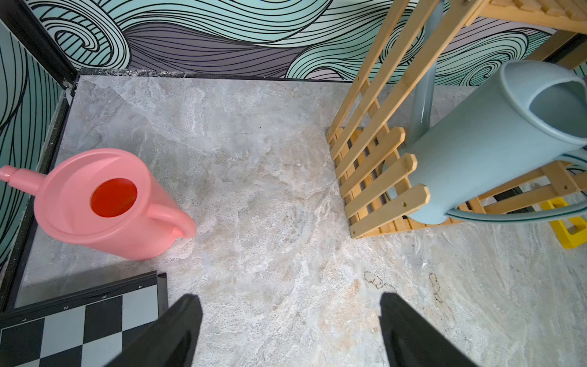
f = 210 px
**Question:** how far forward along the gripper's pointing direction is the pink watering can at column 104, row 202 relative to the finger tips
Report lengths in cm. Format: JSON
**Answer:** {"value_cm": 12.1}

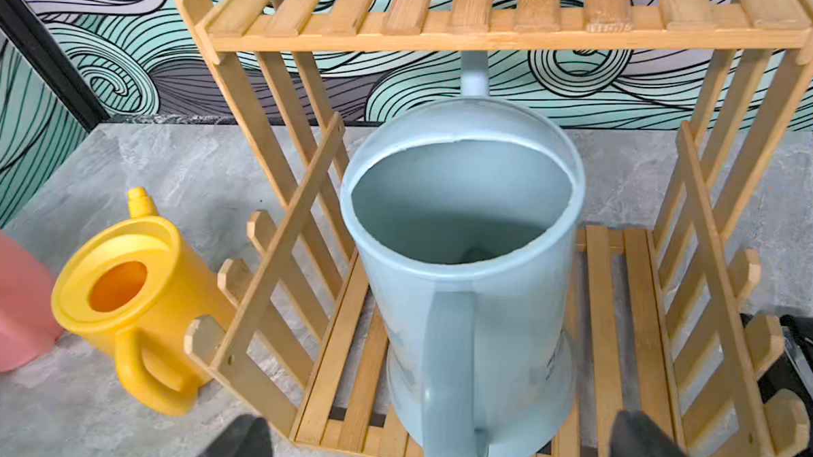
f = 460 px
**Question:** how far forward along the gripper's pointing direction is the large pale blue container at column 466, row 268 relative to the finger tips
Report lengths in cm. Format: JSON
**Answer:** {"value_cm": 9.6}

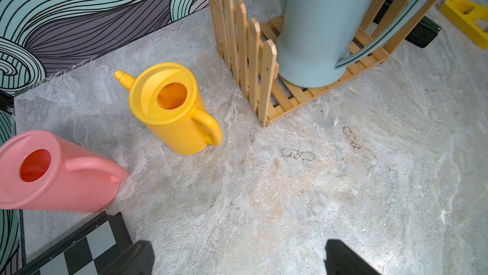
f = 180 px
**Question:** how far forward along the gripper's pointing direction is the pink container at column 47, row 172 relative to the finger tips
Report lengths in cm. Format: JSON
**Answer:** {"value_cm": 11.8}

